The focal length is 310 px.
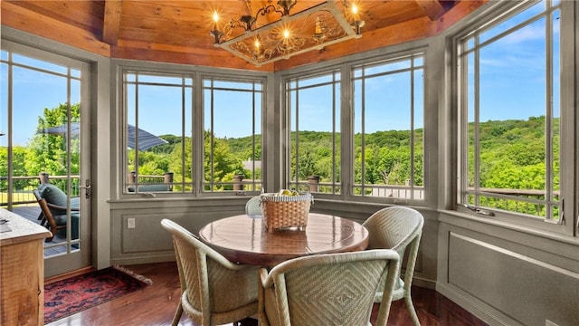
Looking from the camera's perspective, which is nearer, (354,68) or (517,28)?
(517,28)

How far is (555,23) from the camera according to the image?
1.88 m

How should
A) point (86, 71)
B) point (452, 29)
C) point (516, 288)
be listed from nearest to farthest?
point (516, 288), point (452, 29), point (86, 71)

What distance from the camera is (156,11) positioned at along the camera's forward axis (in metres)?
3.24

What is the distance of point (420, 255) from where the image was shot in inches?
115

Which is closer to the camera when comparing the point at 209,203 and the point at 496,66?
the point at 496,66

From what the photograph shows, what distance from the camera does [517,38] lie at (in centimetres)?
217

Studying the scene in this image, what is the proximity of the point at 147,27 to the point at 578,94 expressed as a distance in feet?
12.3

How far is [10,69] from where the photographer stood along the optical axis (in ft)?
9.19

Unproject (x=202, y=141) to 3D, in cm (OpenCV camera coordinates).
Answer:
(-106, -26, 373)

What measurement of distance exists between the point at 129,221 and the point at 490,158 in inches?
142

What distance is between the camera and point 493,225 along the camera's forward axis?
2188 millimetres

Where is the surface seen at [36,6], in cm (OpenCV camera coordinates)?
(-234, -144, 284)

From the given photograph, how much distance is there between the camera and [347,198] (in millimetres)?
3396

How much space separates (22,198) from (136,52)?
73.3 inches

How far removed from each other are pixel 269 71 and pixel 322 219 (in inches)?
88.9

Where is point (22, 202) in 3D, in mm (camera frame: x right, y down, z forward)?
(-2508, 369, 2885)

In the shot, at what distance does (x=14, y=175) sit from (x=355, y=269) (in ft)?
10.6

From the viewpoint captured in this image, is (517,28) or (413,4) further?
(413,4)

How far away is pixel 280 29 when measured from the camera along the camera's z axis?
233cm

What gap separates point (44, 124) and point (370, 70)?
11.1 ft

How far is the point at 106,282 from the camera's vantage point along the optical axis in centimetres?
297

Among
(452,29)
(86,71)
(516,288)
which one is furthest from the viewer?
(86,71)
